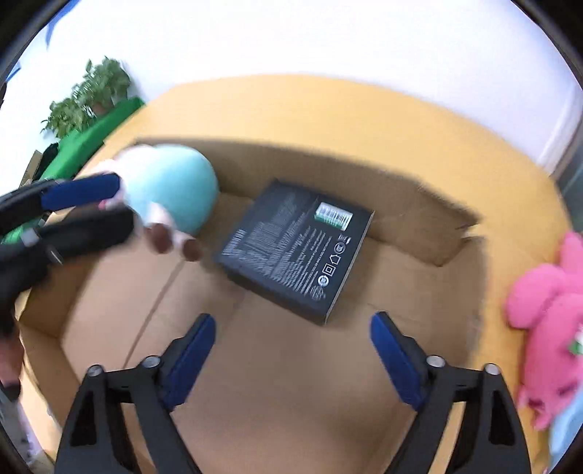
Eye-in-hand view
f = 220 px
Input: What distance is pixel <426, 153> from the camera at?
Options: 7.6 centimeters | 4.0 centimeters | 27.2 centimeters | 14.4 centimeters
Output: 27.2 centimeters
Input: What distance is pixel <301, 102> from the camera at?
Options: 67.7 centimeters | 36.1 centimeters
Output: 36.1 centimeters
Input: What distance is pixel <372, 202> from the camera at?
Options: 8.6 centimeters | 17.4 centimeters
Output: 17.4 centimeters
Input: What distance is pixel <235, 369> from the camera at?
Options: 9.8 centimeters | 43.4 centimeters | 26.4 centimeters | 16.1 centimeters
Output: 16.1 centimeters
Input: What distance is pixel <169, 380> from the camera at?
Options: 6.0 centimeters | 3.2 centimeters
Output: 6.0 centimeters
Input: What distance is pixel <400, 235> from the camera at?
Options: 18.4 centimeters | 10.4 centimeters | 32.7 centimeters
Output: 18.4 centimeters
